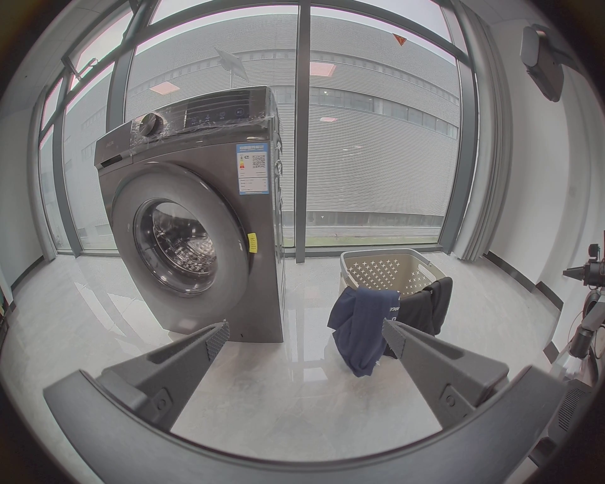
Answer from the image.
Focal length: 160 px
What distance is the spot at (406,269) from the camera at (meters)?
Around 0.677 m.
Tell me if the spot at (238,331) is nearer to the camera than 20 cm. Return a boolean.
False
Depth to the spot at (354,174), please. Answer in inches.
Around 43.3 in.
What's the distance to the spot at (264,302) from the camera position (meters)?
Around 0.494 m.
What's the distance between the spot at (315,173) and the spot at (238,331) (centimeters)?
Around 103.1 cm.
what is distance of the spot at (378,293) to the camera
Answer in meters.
Around 0.406 m.
